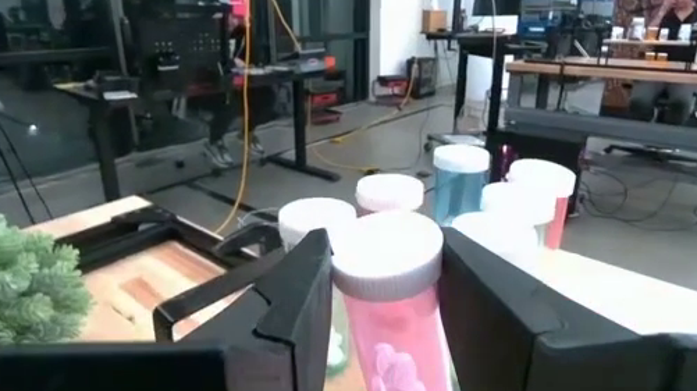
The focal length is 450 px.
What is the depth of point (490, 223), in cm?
13.2
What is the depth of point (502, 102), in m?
3.49
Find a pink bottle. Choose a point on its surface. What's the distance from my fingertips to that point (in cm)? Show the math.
Where the fingertips would meet: pixel (388, 247), depth ≈ 10.9 cm
Pink bottle: pixel (388, 244), depth ≈ 9.7 cm
Ahead = object depth − fingertip depth = 9.7 − 10.9 = -1.2 cm
Right of the fingertips ≈ -0.1 cm
Down from the fingertips ≈ -0.3 cm
Total distance = √(ahead² + right² + down²) = √((-1.2)² + (-0.1)² + (-0.3)²) = 1.2 cm
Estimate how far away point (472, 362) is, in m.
0.08
